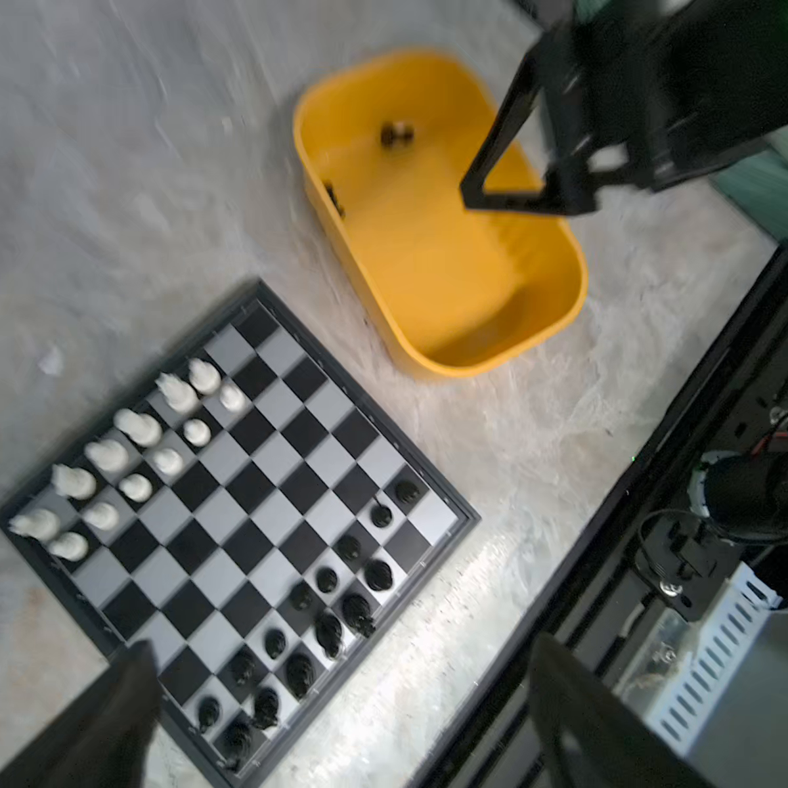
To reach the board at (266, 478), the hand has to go left.
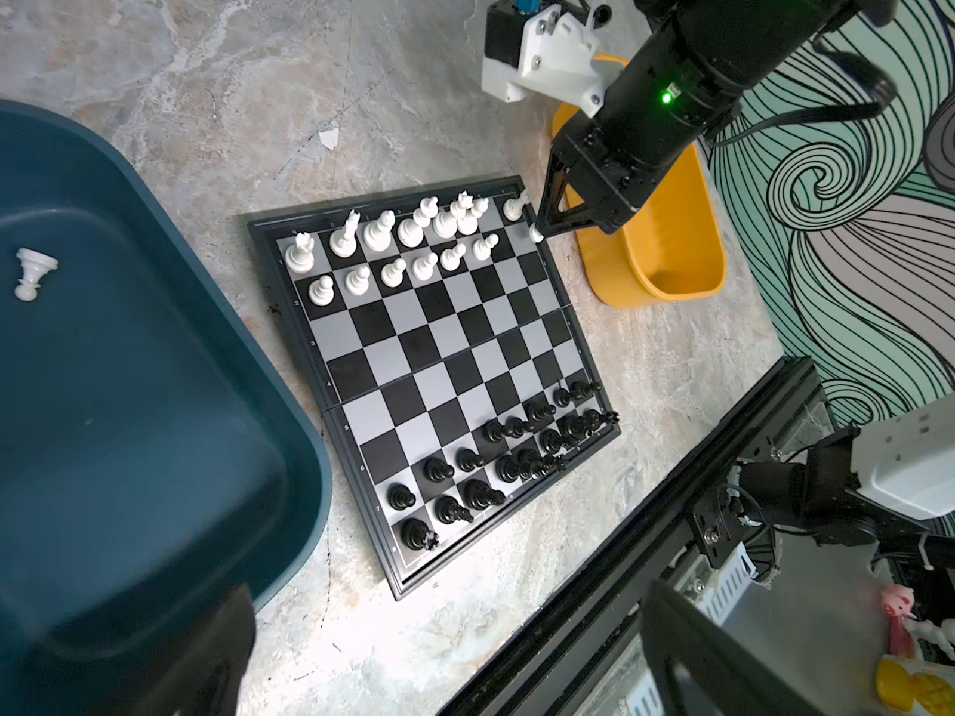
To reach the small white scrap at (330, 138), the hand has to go left.
